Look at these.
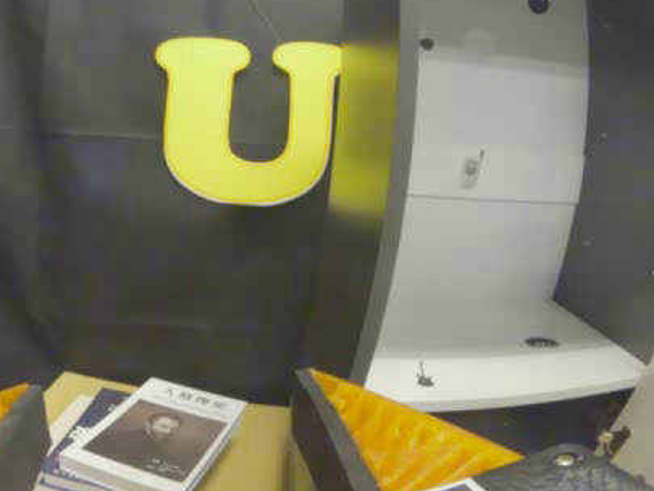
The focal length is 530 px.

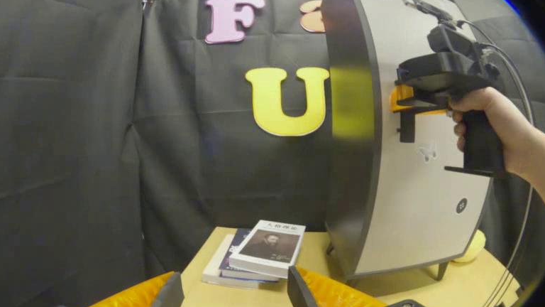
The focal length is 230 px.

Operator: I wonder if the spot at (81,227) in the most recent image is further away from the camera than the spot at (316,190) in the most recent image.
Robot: No
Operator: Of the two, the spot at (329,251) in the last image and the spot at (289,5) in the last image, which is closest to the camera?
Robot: The spot at (329,251) in the last image sits closer.
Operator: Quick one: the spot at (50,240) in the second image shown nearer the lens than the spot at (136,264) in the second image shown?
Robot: Yes
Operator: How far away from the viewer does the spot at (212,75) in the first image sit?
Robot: I'd estimate 84.8 cm.
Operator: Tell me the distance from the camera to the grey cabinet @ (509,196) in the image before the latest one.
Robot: The camera is 73.4 cm from the grey cabinet @ (509,196) in the image before the latest one.
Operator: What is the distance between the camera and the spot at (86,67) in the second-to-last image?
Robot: The spot at (86,67) in the second-to-last image sits about 81.2 cm away.
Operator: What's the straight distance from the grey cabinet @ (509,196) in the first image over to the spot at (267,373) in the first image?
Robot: Best guess: 59.2 cm.
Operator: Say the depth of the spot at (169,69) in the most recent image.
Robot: Approximately 86.8 cm.
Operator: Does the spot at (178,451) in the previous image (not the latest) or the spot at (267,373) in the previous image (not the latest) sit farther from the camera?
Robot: The spot at (267,373) in the previous image (not the latest) is further.
